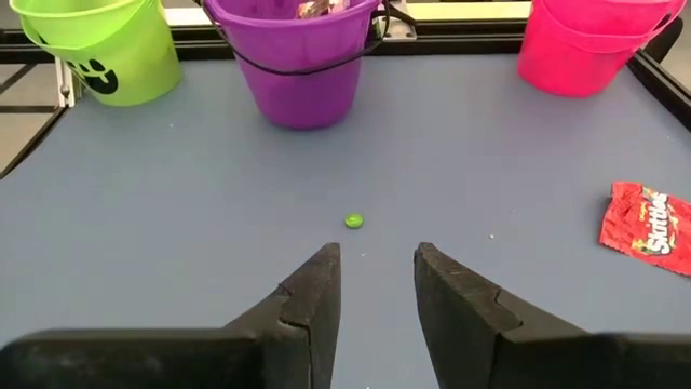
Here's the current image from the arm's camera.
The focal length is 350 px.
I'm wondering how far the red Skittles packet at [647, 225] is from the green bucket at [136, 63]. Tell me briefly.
Somewhere around 53.2 cm.
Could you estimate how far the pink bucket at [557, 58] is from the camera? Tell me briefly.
Close to 39.8 cm.
